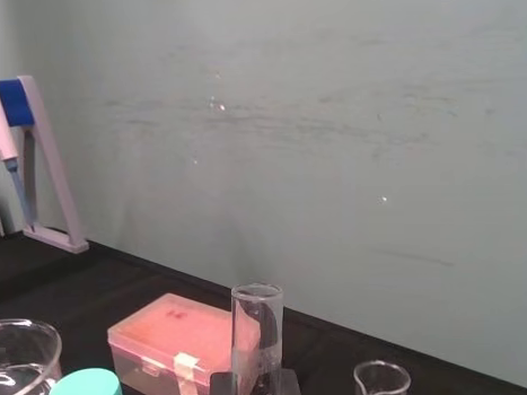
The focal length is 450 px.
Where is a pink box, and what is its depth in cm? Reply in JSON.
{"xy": [168, 348], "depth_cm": 36.5}
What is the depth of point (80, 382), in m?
0.222
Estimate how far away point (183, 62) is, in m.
0.875
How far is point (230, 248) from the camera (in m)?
0.952
